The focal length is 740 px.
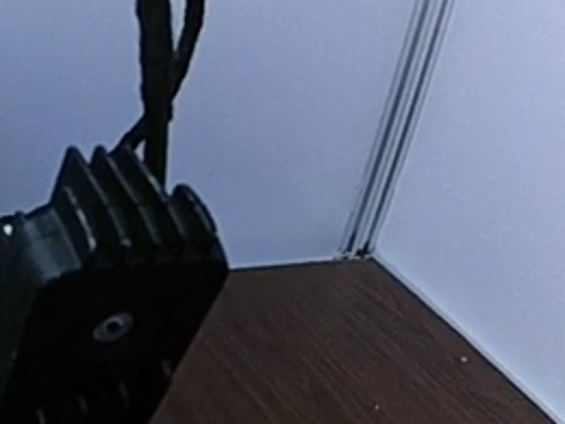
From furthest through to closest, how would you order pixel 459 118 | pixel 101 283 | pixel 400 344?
pixel 459 118
pixel 400 344
pixel 101 283

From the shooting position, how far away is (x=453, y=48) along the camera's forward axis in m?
0.84

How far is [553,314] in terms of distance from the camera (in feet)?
2.41

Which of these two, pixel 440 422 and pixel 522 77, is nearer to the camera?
pixel 440 422

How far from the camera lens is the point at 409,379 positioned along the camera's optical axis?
69.5 cm

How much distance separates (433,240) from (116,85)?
41.6cm

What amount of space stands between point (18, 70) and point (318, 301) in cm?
38.6

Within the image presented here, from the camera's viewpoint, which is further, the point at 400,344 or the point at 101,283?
the point at 400,344

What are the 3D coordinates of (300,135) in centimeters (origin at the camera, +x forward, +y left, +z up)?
(83.9, -2.1, 8.6)

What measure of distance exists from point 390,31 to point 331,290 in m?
0.31

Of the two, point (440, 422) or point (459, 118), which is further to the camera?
point (459, 118)

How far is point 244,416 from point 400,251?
1.309 ft

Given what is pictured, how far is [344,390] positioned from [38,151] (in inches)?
14.11

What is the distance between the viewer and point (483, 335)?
2.648ft

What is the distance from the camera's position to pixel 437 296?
86.7 cm

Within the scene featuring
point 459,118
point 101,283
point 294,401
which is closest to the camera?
point 101,283

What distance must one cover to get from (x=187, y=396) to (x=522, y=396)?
35.7cm

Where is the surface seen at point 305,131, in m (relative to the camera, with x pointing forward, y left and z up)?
(0.839, -0.026, 0.091)

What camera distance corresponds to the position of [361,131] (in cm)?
88.9

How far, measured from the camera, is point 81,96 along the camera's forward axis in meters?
0.66

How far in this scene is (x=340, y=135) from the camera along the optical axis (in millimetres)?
872

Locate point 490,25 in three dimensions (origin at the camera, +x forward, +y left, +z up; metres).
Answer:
(0.794, -0.235, 0.210)

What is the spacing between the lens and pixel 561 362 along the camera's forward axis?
0.72m
